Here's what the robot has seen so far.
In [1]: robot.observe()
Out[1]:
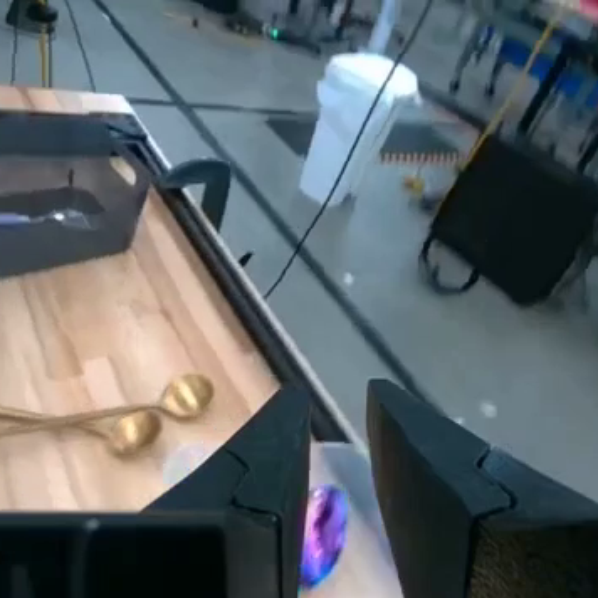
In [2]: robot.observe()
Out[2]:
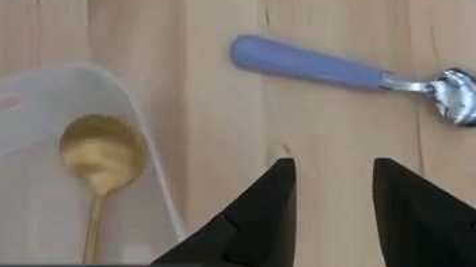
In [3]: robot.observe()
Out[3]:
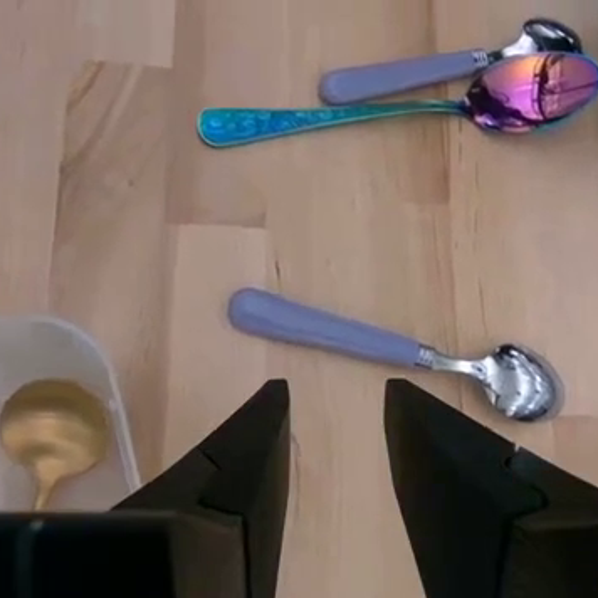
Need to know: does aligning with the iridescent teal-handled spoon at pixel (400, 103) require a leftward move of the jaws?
No

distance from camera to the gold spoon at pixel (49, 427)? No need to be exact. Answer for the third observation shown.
Around 20 cm

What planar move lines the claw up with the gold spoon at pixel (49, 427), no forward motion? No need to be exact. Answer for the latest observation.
Left 10 cm, down 5 cm

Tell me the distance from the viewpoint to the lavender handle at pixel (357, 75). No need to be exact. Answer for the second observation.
Around 25 cm

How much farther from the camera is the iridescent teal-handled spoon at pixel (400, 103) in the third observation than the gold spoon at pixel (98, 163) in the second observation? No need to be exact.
7 cm

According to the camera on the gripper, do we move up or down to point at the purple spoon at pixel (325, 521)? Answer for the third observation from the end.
Down

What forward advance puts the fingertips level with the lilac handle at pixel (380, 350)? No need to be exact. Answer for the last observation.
Around 12 cm

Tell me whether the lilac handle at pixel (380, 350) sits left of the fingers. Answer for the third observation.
No

